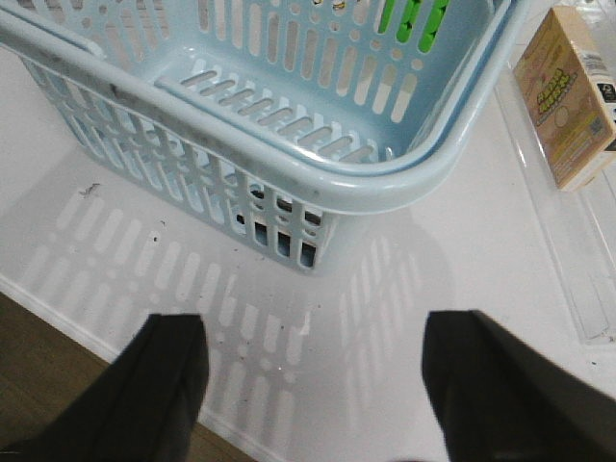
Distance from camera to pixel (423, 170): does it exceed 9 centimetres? Yes.
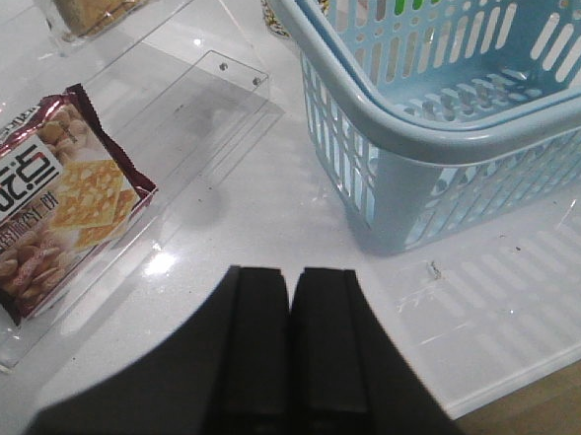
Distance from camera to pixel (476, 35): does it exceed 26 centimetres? Yes.
